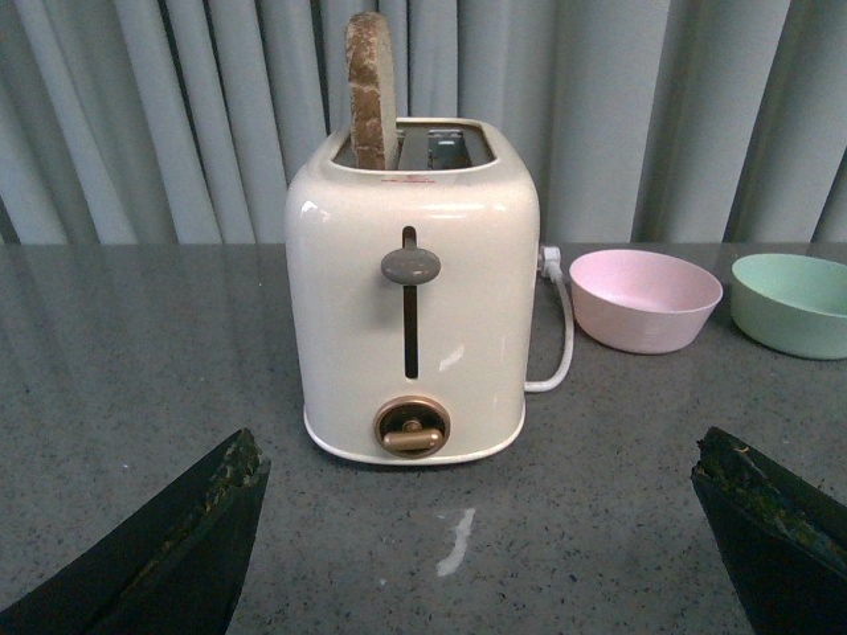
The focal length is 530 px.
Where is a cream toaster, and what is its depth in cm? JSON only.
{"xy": [413, 258], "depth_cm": 20.8}
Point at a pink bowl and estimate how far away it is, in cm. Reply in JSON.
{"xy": [622, 287], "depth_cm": 48.4}
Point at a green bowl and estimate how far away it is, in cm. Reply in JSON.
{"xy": [798, 310], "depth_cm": 38.4}
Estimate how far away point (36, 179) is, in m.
0.588
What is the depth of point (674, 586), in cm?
24.2
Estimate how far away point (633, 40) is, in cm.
50.4
